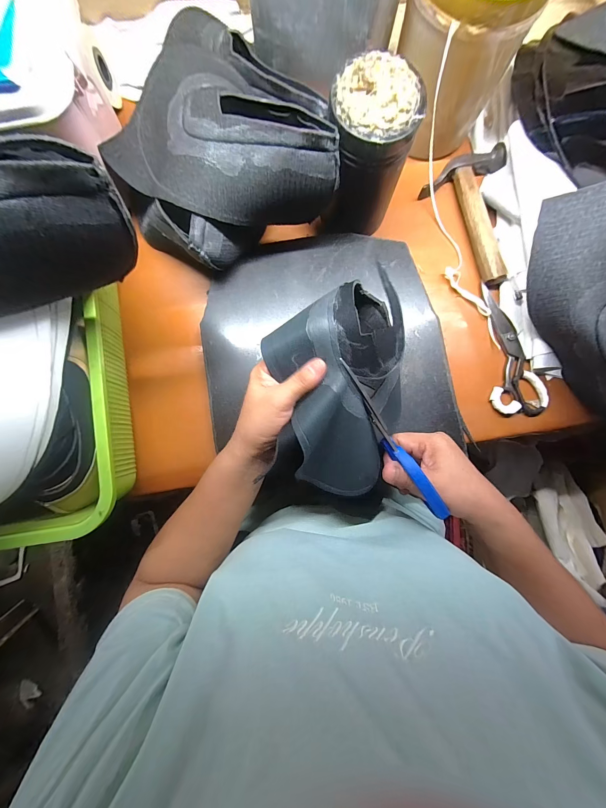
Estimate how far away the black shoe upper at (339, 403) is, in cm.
29.8
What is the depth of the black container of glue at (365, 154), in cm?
33.4
